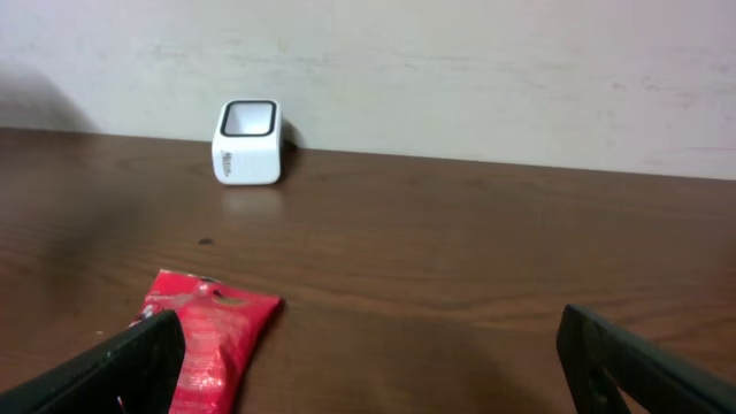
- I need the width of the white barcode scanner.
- Around 0.086 meters across.
